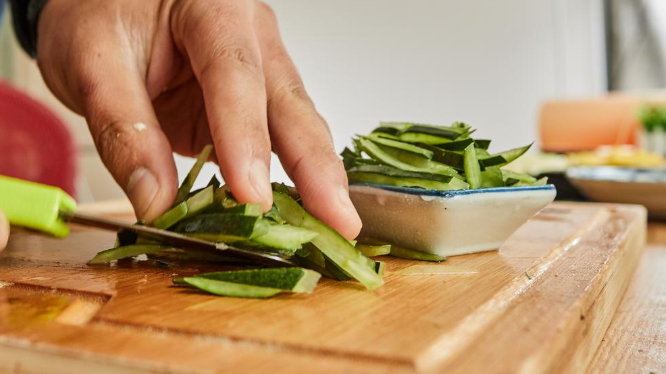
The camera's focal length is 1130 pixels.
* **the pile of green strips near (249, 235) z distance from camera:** 47.2 cm
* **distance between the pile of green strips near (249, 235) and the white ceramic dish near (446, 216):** 9.9 cm
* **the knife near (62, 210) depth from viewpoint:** 51.6 cm
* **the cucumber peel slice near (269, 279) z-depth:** 44.7 cm
